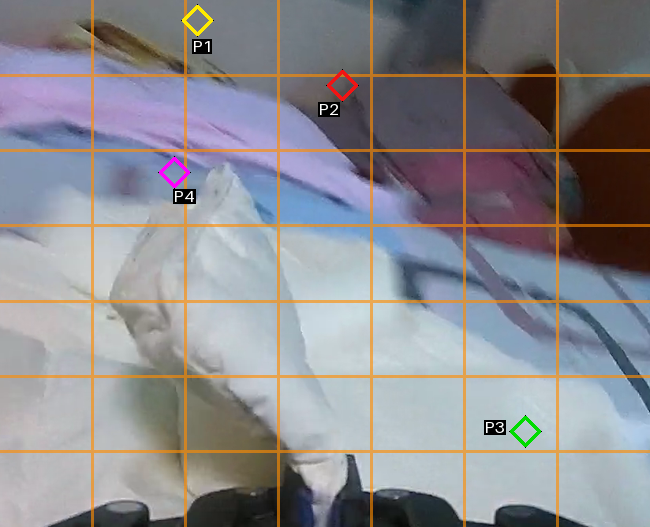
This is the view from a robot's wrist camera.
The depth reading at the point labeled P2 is 6 feet.
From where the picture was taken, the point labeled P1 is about 5 feet away.
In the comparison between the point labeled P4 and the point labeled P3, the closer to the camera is the point labeled P3.
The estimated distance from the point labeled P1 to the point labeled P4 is 4 feet.
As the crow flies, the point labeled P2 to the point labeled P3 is 5 feet.
